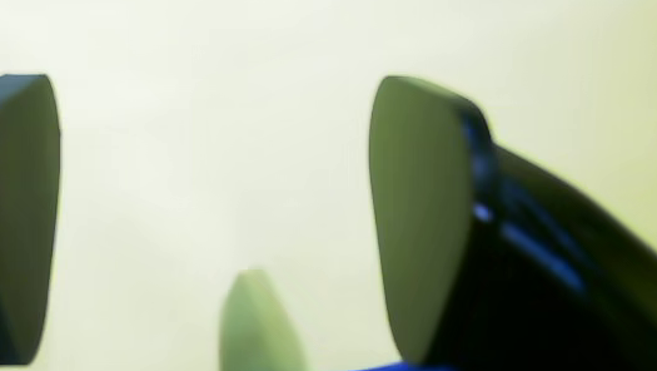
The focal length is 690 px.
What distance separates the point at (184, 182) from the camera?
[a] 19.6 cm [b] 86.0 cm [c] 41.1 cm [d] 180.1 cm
[a]
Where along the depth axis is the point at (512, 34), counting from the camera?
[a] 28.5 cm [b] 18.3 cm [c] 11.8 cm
[b]
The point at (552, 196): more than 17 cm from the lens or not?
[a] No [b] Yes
[a]
